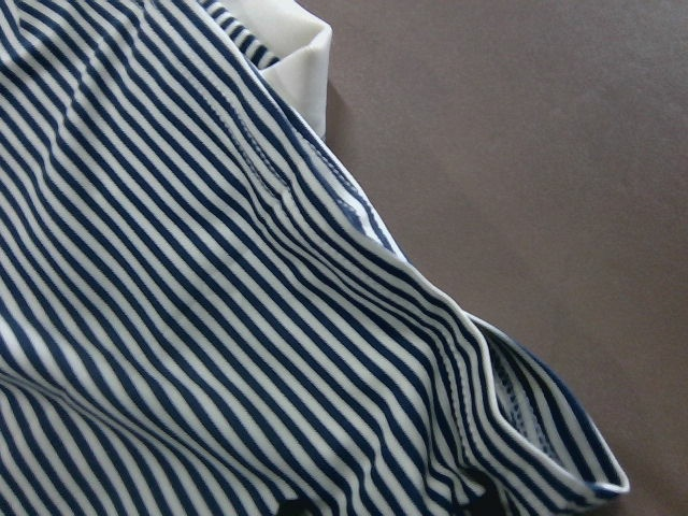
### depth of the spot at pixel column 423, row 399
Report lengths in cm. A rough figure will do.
about 15 cm

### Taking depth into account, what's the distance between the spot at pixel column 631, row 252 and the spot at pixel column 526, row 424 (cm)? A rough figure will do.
about 7 cm

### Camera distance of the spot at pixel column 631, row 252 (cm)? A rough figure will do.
about 16 cm

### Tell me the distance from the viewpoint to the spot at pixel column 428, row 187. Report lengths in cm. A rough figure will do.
about 18 cm

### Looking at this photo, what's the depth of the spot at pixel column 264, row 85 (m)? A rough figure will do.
about 0.17 m

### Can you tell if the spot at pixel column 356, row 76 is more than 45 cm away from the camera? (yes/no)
no

